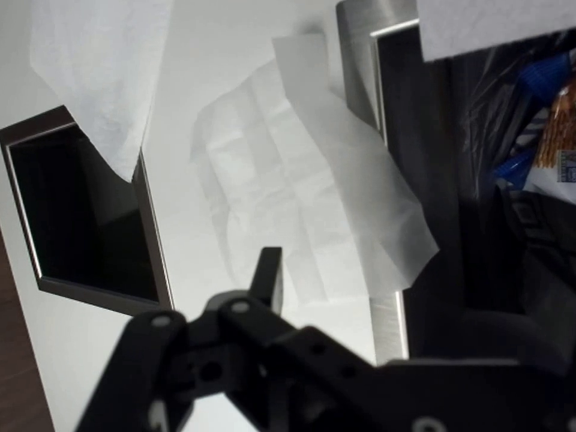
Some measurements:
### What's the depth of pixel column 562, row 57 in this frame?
30.7 cm

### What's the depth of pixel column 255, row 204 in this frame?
25.7 cm

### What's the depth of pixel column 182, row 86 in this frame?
27.7 cm

